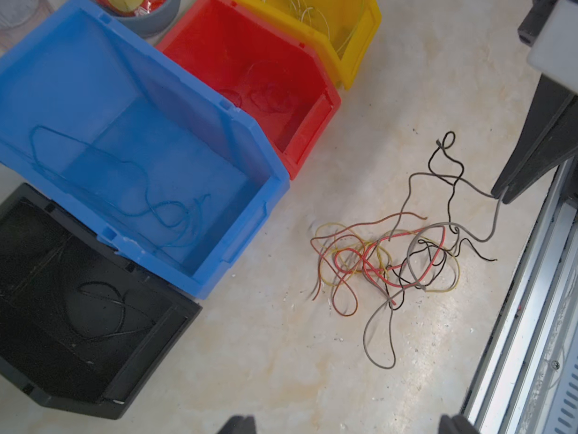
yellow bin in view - yes
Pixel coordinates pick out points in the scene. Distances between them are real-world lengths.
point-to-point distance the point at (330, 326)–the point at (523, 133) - 26 centimeters
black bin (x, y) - (147, 367)
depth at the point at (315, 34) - 37 centimeters
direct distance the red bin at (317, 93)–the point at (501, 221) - 29 centimeters
